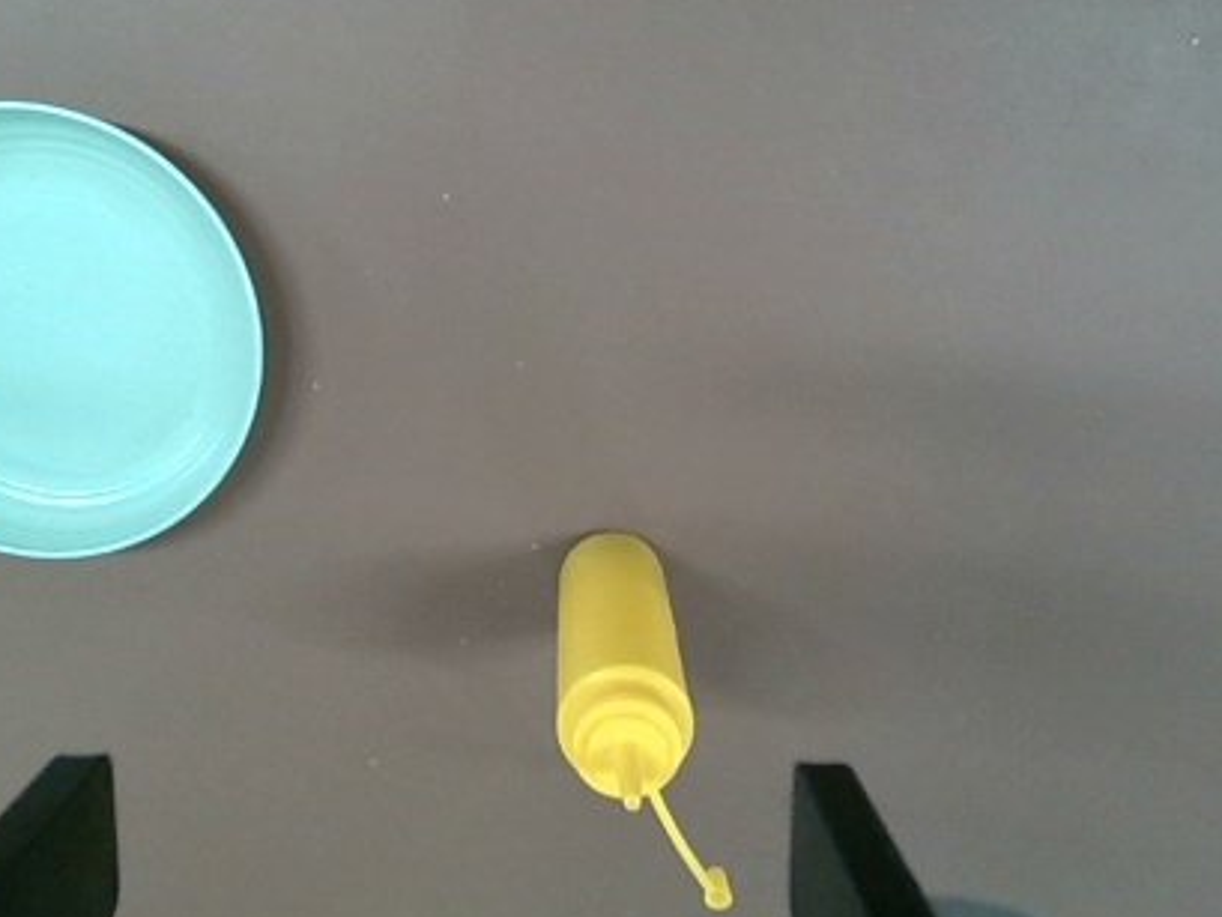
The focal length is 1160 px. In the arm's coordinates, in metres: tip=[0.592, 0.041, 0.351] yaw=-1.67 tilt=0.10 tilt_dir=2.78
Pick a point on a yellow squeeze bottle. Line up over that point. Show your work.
Yellow squeeze bottle: at (622, 673)
Where the gripper would land: (526, 333)
Gap right in the image ≈ 0.036 m
Gap up in the image ≈ -0.096 m
Image right, in the arm's axes = (cos(yaw), sin(yaw)) = (cos(-1.67), sin(-1.67)) = (-0.099, -0.995)
Image up, in the arm's axes = (-sin(yaw), cos(yaw)) = (0.995, -0.099)
Move = gap right * image right + gap up * image up = 0.036 * (-0.099, -0.995) + (-0.096) * (0.995, -0.099) = (-0.099, -0.026) m
Goal = tip + move = (0.592, 0.041) + (-0.099, -0.026) = (0.493, 0.015) m
Length of the move = sqrt((-0.099)^2 + (-0.026)^2) = 0.102 m
Lined up before the move (within 0.02 m)? 0.102 >= 0.02, so no
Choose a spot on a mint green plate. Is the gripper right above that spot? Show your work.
Mint green plate: at (37, 344)
Where the gripper would land: (526, 333)
Gap right in the image ≈ -0.216 m
Gap up in the image ≈ -0.001 m
Image right, in the arm's axes = (cos(yaw), sin(yaw)) = (cos(-1.67), sin(-1.67)) = (-0.099, -0.995)
Image up, in the arm's axes = (-sin(yaw), cos(yaw)) = (0.995, -0.099)
Move = gap right * image right + gap up * image up = -0.216 * (-0.099, -0.995) + (-0.001) * (0.995, -0.099) = (0.020, 0.215) m
Goal = tip + move = (0.592, 0.041) + (0.020, 0.215) = (0.612, 0.256) m
Length of the move = sqrt(0.020^2 + 0.215^2) = 0.216 m
Lined up (within 0.02 m)? 0.216 >= 0.02, so no
